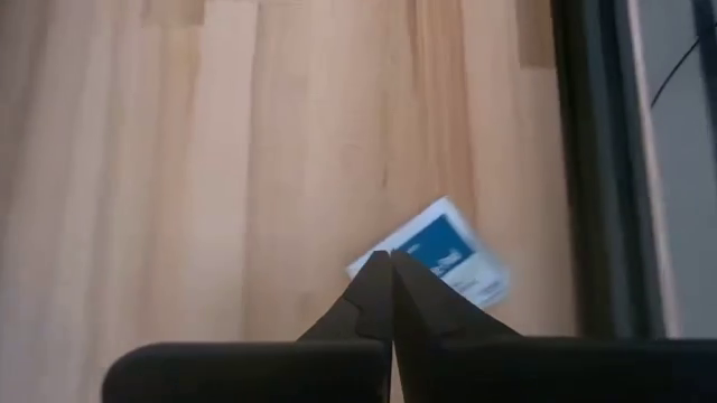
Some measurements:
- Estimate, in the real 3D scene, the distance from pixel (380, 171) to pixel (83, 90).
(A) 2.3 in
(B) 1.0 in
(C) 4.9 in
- (C)
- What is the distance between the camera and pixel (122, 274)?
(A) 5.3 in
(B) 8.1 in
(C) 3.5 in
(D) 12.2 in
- (A)
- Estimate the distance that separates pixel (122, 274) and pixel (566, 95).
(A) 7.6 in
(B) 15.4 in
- (A)
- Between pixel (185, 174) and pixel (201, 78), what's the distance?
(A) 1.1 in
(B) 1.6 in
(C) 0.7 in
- (B)
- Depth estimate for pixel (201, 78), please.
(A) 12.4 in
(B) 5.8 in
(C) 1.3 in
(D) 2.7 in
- (B)
